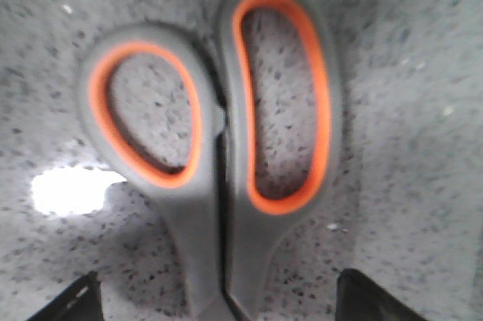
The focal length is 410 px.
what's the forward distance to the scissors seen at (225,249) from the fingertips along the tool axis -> roughly 2.0 centimetres
